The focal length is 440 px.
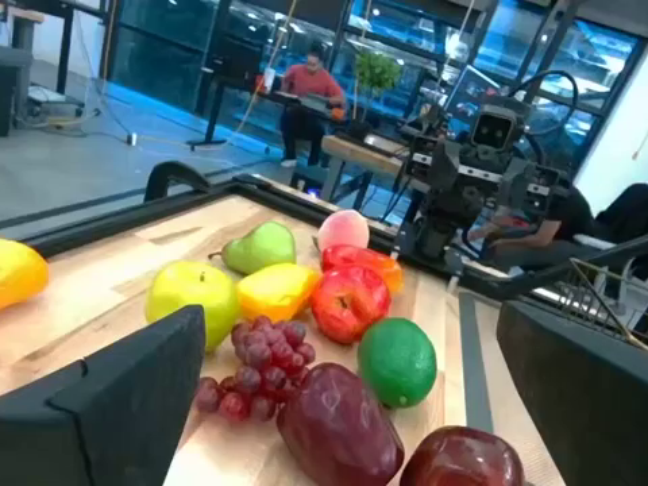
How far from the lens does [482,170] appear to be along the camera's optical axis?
57.3 centimetres

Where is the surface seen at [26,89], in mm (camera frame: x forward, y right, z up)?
(3174, -2219, 1141)

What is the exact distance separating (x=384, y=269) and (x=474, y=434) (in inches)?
11.49

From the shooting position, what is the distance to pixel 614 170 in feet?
13.705

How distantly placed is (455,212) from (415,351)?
0.391 m

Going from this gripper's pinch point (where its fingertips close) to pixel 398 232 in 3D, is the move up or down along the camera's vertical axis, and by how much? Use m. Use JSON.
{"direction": "up", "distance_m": 0.039}

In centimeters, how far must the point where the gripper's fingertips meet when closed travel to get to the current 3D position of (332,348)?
33.9

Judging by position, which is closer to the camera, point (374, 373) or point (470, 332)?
point (374, 373)

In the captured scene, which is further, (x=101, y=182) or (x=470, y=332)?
(x=101, y=182)

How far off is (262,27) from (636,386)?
477.2 centimetres

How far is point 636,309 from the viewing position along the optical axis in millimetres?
695

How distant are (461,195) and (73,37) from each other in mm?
4656

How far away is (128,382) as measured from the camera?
2.75 inches

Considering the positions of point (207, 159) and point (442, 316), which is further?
point (207, 159)

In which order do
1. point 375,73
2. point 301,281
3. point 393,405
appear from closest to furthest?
point 393,405
point 301,281
point 375,73

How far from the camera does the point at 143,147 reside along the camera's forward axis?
3.865 m

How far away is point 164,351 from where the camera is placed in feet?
0.269

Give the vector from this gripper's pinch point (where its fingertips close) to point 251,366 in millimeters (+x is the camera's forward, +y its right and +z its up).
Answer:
(201, -59, -68)

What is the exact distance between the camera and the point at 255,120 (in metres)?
4.468

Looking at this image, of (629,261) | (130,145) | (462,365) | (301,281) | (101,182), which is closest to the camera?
(301,281)

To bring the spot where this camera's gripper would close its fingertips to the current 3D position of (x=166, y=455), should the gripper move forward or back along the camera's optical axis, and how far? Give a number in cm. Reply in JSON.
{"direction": "back", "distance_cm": 2.5}

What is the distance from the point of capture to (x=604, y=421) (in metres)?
0.074

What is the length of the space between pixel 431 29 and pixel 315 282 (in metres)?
4.556

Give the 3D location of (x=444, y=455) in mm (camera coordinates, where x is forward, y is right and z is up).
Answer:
(260, 72, -127)

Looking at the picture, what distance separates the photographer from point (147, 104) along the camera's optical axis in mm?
4681

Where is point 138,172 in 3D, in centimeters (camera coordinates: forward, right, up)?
(328.1, -141.4, 53.8)

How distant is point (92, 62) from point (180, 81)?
2.859 ft
